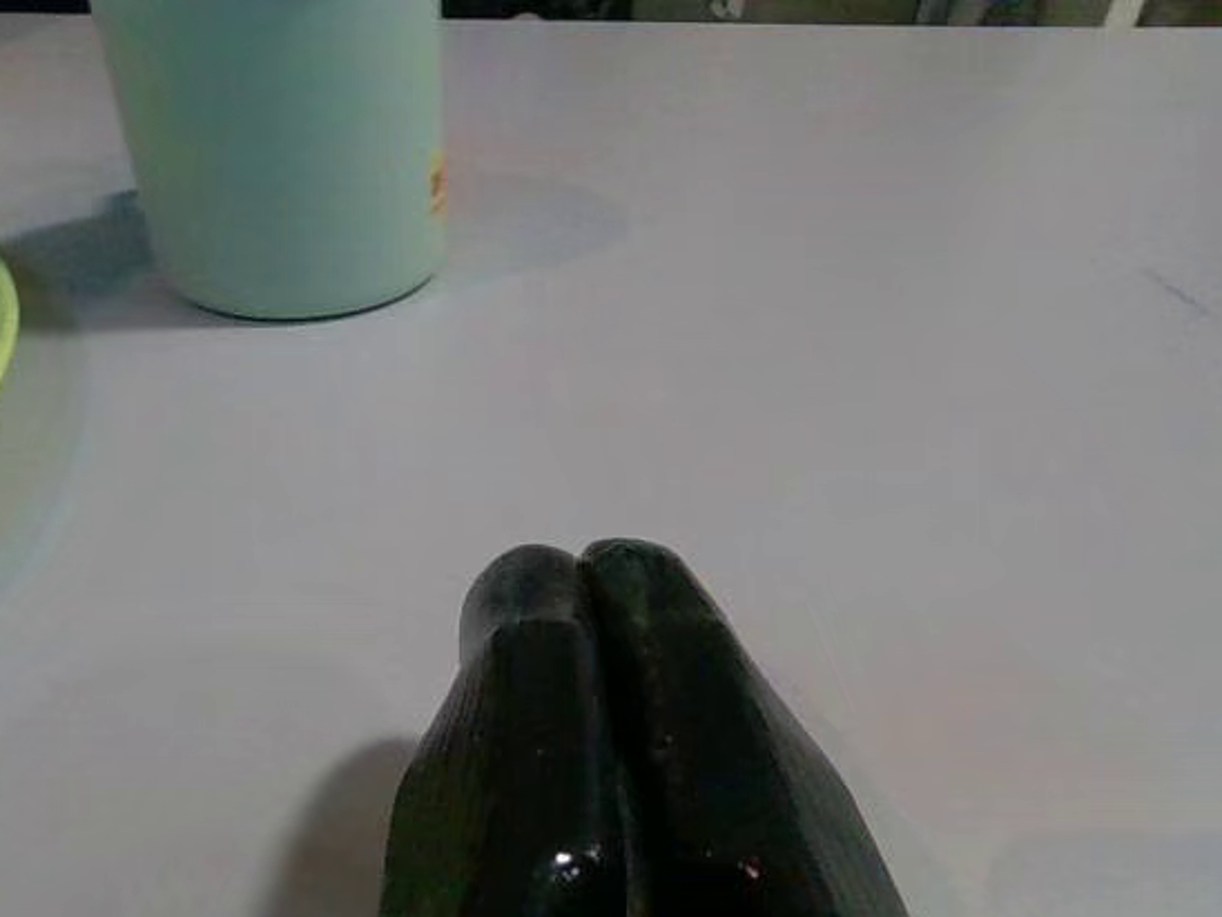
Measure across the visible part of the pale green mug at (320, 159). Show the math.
True size ~ 7.6 cm
Edges: (132, 159), (442, 159)
Apparent size = 442 - 132 = 310 px
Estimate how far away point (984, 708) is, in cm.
13.1
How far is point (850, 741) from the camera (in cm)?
12.8
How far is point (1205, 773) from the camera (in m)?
0.120
